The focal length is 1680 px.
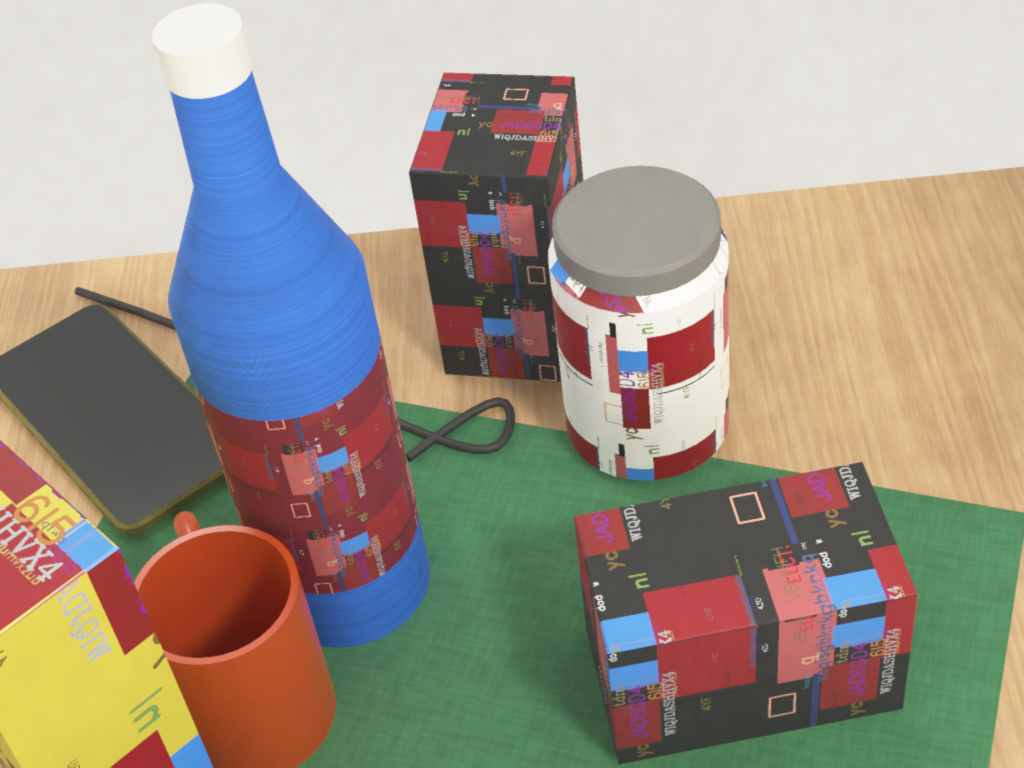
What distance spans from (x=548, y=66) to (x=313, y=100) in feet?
1.013

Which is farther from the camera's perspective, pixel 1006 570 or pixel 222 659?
pixel 1006 570

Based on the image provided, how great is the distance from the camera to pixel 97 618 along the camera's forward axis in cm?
53.4

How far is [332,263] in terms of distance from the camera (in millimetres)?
618

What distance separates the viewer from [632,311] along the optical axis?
27.94 inches

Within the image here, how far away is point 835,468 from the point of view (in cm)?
68.5

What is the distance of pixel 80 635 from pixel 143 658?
0.110ft

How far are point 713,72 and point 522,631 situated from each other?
1508 millimetres

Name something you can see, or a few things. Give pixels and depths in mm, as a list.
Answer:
- mug [224,613]: 724 mm
- phone [112,418]: 847 mm

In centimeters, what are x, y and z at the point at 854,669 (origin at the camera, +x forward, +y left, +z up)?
(66.9, -13.7, -11.4)

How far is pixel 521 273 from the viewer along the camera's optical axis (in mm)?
796

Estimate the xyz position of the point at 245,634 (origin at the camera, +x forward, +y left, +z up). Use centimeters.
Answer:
(73.7, 11.7, -11.0)

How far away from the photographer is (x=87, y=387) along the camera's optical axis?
0.864m

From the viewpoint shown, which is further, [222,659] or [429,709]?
[429,709]

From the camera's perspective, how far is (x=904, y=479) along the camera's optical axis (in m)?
0.782

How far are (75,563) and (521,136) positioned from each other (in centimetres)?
33.3

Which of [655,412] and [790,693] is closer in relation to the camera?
[790,693]

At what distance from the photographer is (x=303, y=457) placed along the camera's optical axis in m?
0.654
